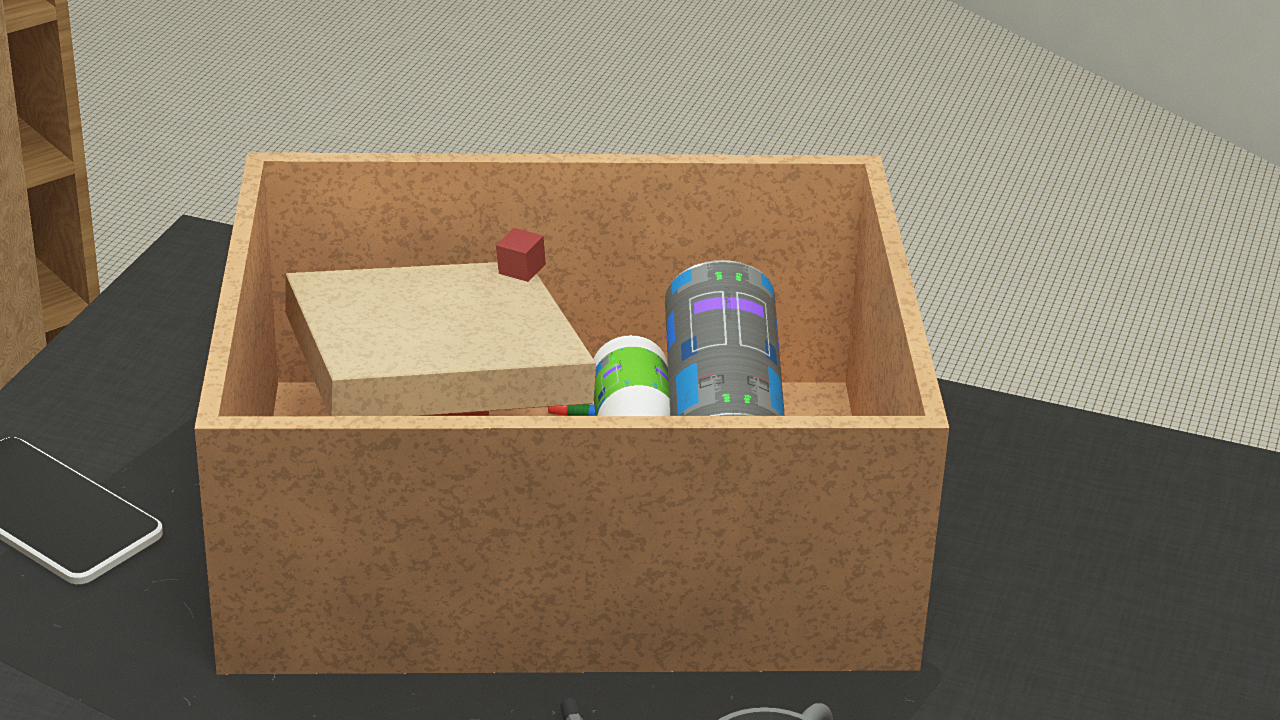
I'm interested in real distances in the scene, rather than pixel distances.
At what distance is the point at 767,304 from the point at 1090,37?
2.77m

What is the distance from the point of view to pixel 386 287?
149.7 centimetres

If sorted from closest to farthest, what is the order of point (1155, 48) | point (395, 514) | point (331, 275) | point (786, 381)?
point (395, 514)
point (331, 275)
point (786, 381)
point (1155, 48)

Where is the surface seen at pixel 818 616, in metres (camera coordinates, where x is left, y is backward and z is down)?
(-0.100, -1.375, 0.144)

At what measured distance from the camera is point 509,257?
4.974 feet

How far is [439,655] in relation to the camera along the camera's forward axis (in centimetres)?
138.0

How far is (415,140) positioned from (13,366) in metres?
1.98

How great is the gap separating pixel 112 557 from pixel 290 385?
0.21m

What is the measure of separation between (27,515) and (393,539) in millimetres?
282

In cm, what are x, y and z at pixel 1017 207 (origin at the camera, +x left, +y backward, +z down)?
(-57.3, -371.3, -23.2)

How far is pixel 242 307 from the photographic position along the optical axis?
1410 millimetres

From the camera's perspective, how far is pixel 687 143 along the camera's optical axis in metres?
3.85

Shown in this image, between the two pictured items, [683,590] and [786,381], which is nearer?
[683,590]

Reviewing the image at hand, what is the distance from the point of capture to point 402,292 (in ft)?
4.89

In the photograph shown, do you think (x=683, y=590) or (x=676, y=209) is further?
(x=676, y=209)

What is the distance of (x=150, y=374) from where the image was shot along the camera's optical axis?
162.9cm

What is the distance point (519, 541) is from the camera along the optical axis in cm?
133.7
